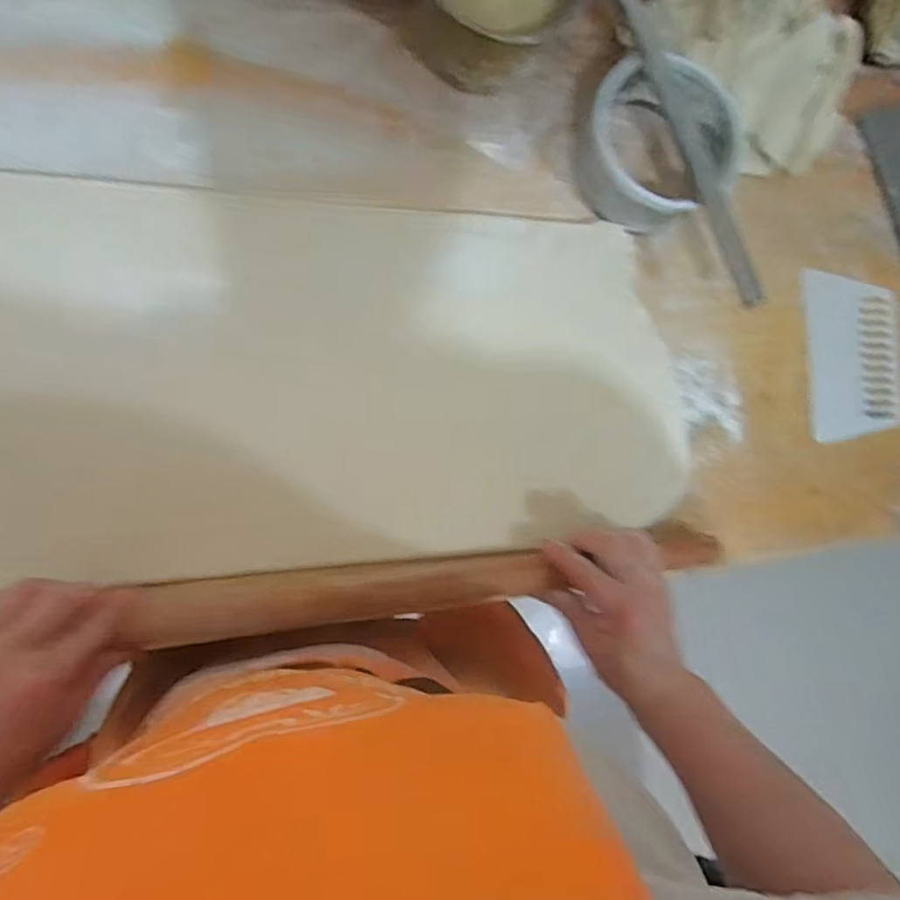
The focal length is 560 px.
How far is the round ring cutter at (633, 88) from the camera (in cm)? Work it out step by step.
Edges: (634, 51), (634, 232)
Actual size across the line of sight ≈ 15.3 cm
Apparent size = 232 - 51 = 181 px
Distance from the camera = focal length · actual size / apparent size = 560 · 15.3 / 181 = 47.3 cm
